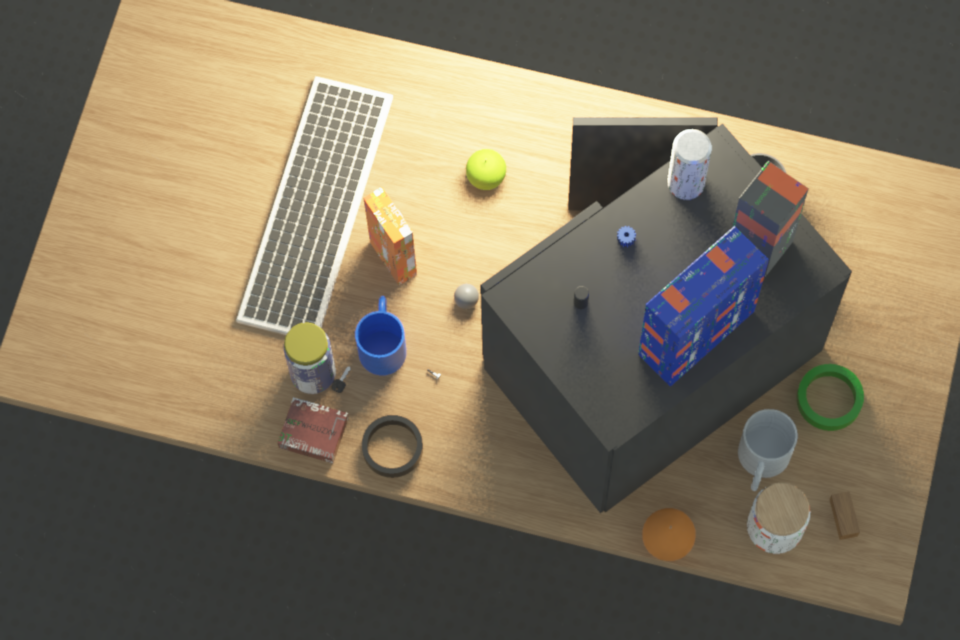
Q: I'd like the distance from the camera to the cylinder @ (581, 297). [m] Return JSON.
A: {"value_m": 3.35}
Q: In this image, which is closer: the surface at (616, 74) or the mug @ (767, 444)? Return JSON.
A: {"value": "mug @ (767, 444)"}
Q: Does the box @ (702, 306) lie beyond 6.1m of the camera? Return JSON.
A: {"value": false}
